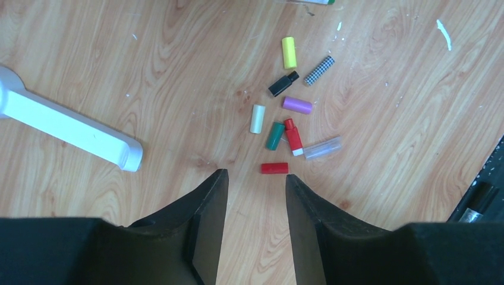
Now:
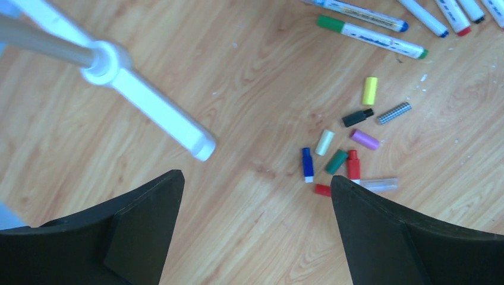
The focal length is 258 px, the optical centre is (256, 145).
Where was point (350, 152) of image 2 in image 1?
[286, 122]
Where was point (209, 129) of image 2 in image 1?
[134, 135]
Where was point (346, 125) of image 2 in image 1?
[275, 95]
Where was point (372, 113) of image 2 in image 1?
[297, 76]
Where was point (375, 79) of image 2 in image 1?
[291, 39]
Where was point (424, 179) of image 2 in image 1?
[366, 130]
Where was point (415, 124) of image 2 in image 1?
[343, 77]
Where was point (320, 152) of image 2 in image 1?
[255, 130]
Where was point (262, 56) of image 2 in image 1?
[168, 41]
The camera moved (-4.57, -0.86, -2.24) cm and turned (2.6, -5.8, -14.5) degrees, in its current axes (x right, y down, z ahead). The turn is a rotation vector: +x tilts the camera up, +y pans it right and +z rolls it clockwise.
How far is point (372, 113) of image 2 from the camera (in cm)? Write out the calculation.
Match in image 1: (297, 76)
Lens distortion: small
With the camera's turn undone = (297, 76) rotated by (-2.6, 5.8, 14.5) degrees = (338, 103)
Shift in x = 338 - 372 = -34 px
Pixels from centre = 338 - 256 = 82 px
Depth = (focal length · move right - pixels from centre · move ahead) / shift = (258 · (-4.57) - 82 · (-2.24)) / (-34) = (-1179.06 - (-183.68)) / (-34) = -995.38 / (-34) = 29.3 cm
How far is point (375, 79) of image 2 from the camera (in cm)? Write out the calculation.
Match in image 1: (291, 39)
Lens distortion: small
With the camera's turn undone = (291, 39) rotated by (-2.6, 5.8, 14.5) degrees = (341, 65)
Shift in x = 341 - 375 = -34 px
Pixels from centre = 341 - 256 = 85 px
Depth = (focal length · move right - pixels from centre · move ahead) / shift = (258 · (-4.57) - 85 · (-2.24)) / (-34) = (-1179.06 - (-190.4)) / (-34) = -988.66 / (-34) = 29.1 cm
